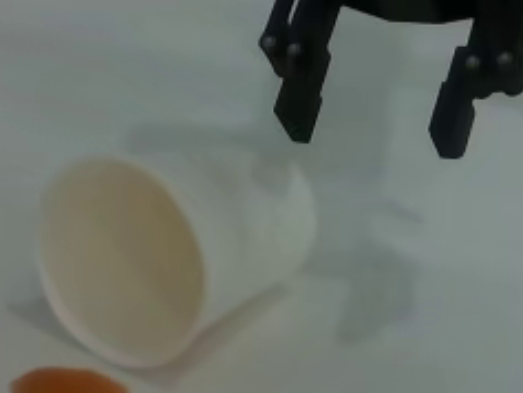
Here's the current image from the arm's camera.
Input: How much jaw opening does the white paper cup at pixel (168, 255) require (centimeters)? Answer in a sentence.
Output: The real width of the white paper cup at pixel (168, 255) is roughly 6.7 centimeters.
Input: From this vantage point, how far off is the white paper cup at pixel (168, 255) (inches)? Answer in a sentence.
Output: The white paper cup at pixel (168, 255) appears at a camera distance of 18.2 inches.
